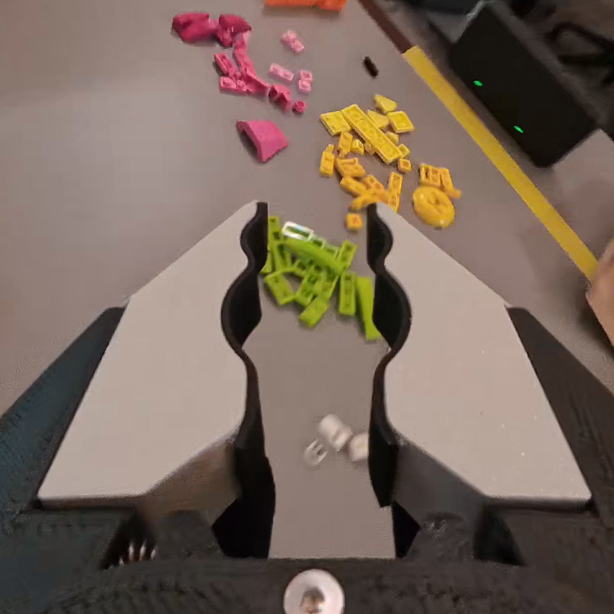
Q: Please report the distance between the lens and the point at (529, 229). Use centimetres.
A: 35.3
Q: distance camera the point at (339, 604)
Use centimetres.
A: 5.5
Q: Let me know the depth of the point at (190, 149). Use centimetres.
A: 27.2
